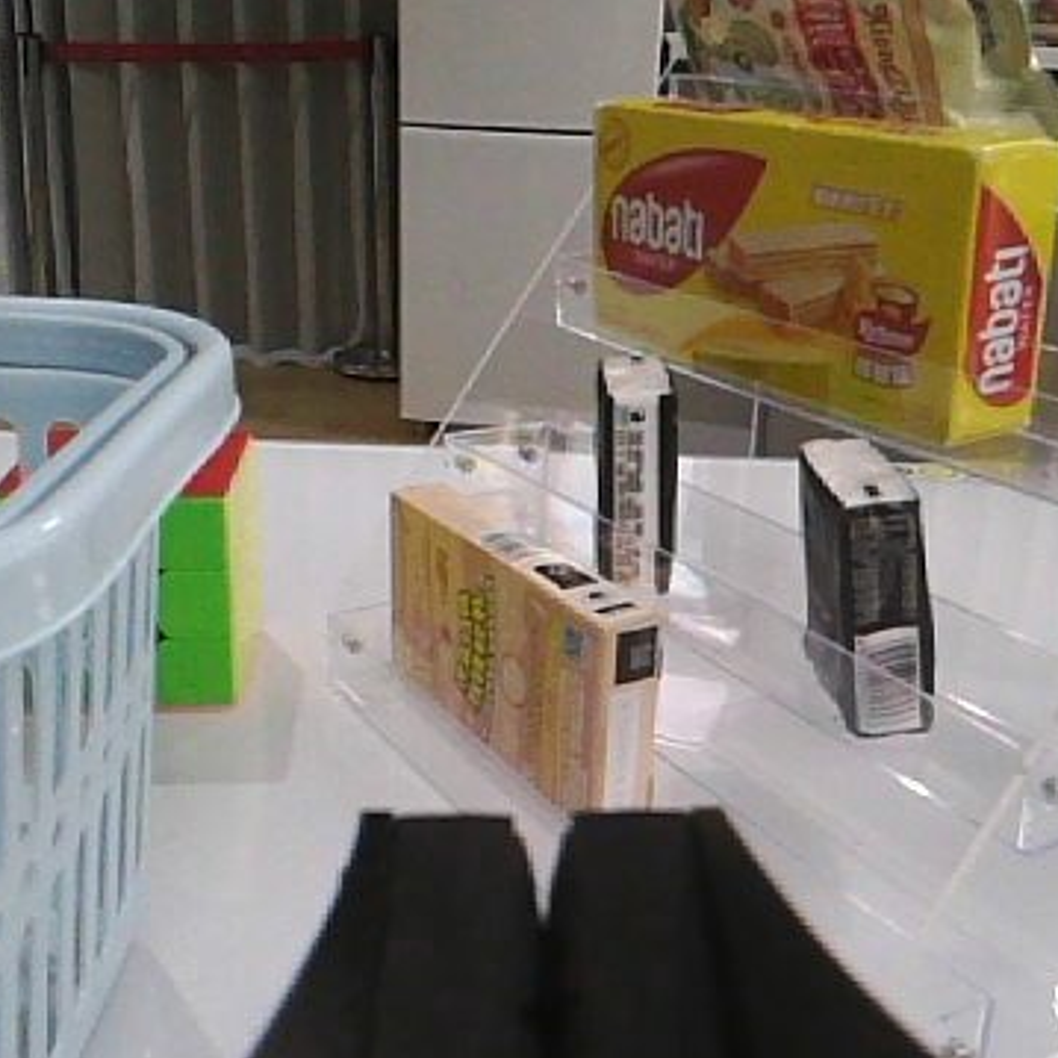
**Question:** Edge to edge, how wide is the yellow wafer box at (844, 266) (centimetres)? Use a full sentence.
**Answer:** The real-world width of the yellow wafer box at (844, 266) is close to 9.2 cm.

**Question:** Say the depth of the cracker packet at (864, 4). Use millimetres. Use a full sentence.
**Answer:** The cracker packet at (864, 4) lies at roughly 479 mm from the camera.

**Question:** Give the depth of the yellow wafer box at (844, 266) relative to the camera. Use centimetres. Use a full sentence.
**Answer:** From the lens, the yellow wafer box at (844, 266) is about 46.3 cm away.

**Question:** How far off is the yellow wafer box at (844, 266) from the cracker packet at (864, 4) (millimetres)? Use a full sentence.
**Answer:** Measured point to point, the cracker packet at (864, 4) and the yellow wafer box at (844, 266) are 90 mm apart.

